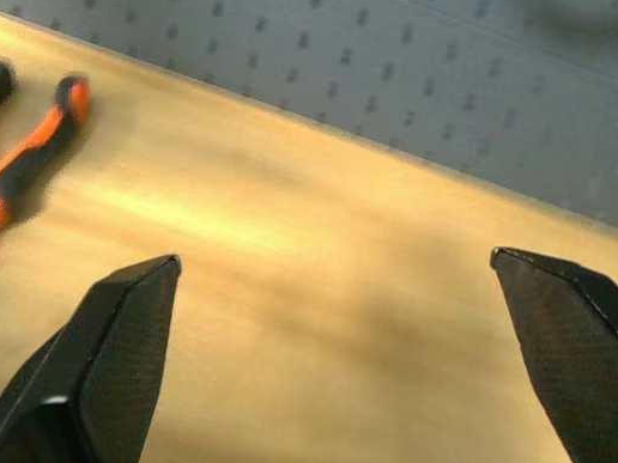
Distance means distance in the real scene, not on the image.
Work out how far the spot at (82,66) is from the spot at (255,202).
=> 134 mm or so.
Range to the spot at (388,44)?
=> About 246 mm from the camera.
is the camera less than 120 mm away from the spot at (156,52)
=> nope
The spot at (248,203) is how far from the camera?
=> Its depth is about 258 mm.
